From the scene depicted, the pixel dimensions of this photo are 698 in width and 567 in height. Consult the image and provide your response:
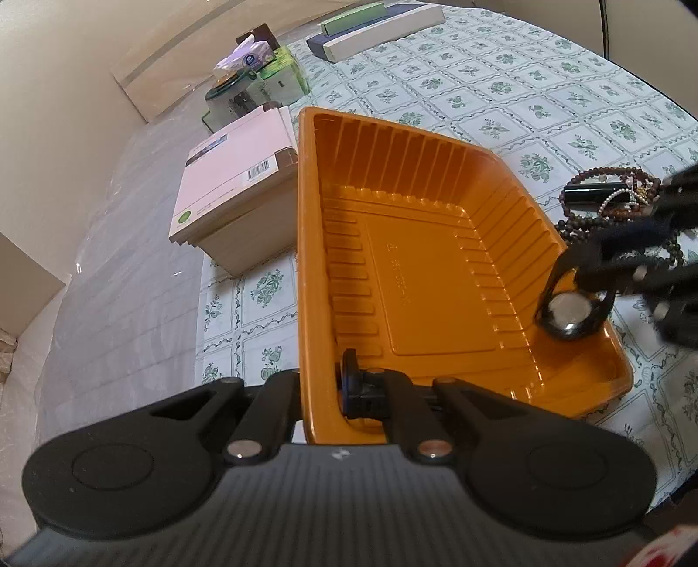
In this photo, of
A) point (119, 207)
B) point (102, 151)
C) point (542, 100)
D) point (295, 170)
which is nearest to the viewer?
point (295, 170)

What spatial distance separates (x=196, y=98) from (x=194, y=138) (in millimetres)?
598

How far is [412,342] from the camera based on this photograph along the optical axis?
8.02 inches

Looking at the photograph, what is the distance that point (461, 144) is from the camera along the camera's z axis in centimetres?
28.3

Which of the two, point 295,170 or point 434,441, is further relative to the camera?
point 295,170

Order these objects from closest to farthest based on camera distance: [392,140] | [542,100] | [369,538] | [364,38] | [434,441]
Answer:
[369,538]
[434,441]
[392,140]
[542,100]
[364,38]

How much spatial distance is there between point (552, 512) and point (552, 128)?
0.461 m

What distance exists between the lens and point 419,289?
23.4 centimetres

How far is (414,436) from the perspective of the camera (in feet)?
0.212

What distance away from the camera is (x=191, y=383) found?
35.6 cm

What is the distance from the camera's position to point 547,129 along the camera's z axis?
340mm

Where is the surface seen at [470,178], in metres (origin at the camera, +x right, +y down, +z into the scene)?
(0.130, -0.101, 0.303)

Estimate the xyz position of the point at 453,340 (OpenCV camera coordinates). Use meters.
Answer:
(0.076, 0.043, 0.211)

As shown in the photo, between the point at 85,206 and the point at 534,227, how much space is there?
139.4cm

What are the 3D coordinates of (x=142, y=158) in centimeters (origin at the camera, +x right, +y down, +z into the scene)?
(-77.8, -46.5, 103.3)

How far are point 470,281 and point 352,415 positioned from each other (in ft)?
0.615

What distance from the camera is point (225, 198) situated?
0.331 meters

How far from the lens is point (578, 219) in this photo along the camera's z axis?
0.252 m

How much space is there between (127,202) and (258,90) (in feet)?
1.989

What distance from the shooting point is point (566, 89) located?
1.216ft

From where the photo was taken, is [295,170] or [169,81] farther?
[169,81]
